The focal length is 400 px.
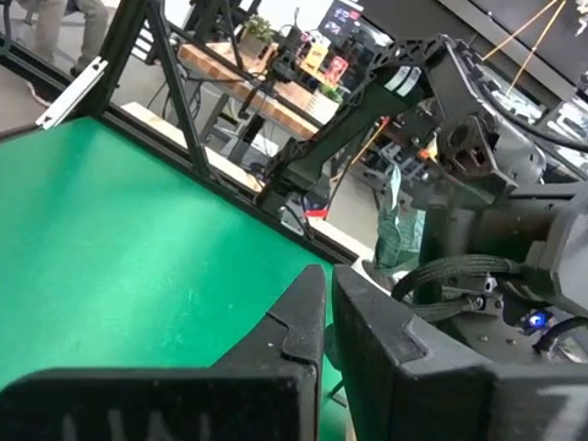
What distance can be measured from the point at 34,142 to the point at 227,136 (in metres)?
2.395

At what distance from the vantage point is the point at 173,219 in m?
0.619

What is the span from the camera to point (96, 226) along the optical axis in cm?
51.0

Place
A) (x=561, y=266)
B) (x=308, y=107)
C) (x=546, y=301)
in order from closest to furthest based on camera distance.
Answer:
(x=561, y=266), (x=546, y=301), (x=308, y=107)

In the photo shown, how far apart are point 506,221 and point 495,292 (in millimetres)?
55

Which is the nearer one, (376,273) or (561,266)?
(561,266)

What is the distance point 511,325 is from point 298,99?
5.884 ft

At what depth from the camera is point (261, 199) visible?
2.605 feet

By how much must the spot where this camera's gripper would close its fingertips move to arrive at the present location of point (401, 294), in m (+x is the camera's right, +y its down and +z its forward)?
(0.072, 0.039, 0.203)

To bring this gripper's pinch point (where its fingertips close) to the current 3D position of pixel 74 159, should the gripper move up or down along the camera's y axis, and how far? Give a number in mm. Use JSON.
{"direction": "up", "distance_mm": 109}

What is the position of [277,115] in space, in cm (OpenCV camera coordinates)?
(-7.5, -47.8, 183.1)

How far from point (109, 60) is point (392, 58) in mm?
493

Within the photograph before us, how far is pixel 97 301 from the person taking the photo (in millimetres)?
416

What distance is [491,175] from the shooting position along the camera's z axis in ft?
0.893

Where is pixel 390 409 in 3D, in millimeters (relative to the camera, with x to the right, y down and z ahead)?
(15, 29, 61)

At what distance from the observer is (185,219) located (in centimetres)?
63.9

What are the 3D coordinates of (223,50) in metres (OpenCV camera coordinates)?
(-0.369, -0.890, 2.098)

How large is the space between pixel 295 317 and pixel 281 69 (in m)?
2.048

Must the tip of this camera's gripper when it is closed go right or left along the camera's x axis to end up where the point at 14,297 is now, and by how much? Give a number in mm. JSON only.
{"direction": "left", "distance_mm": 269}

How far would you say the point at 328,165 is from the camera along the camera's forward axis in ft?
2.297

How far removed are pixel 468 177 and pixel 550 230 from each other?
75 mm

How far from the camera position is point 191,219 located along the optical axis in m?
0.649

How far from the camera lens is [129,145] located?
73.4 cm

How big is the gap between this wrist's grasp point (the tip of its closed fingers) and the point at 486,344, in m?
0.190

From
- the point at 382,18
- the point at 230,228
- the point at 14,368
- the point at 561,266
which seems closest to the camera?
the point at 561,266

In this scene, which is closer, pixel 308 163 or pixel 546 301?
pixel 546 301

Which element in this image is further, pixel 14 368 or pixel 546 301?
pixel 14 368
